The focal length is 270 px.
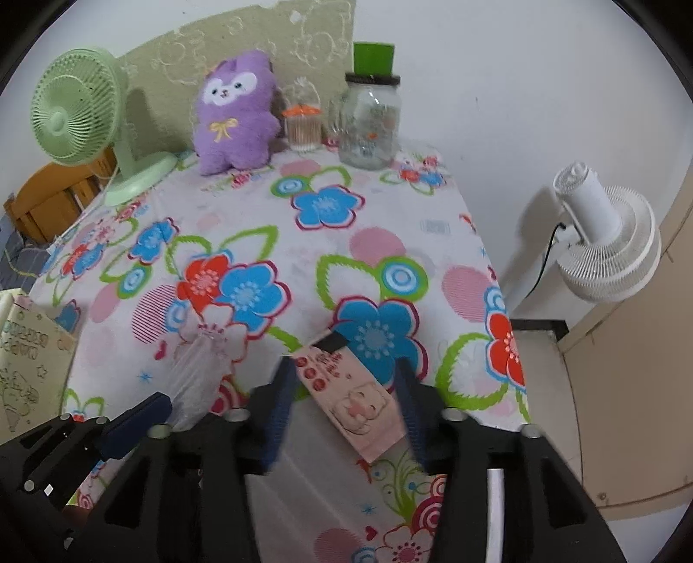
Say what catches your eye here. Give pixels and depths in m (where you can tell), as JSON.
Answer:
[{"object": "pink tissue pack", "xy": [354, 390], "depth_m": 0.169}, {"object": "white fan", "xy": [607, 246]}]

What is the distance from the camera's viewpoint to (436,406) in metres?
0.08

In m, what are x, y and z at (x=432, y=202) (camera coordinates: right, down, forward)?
(0.112, -0.120, 0.313)

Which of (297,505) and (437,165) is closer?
(297,505)

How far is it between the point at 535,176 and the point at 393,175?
0.40 m

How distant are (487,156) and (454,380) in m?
0.50

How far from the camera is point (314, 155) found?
0.39m

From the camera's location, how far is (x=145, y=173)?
1.159ft

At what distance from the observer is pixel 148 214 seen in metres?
0.31

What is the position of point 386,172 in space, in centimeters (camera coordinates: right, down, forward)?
(6.2, -18.1, 35.6)

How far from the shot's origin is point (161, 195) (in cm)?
33.4

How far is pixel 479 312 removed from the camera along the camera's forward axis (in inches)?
8.57

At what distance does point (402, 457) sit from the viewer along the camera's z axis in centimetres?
14.9

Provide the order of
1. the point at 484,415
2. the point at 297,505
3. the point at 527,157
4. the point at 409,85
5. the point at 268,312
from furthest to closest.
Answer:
the point at 527,157 > the point at 409,85 > the point at 268,312 > the point at 484,415 > the point at 297,505

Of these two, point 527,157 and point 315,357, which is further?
point 527,157

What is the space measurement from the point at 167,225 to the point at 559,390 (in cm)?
142.7

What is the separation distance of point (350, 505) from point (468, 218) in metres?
0.32

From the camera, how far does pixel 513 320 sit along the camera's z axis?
0.99 meters
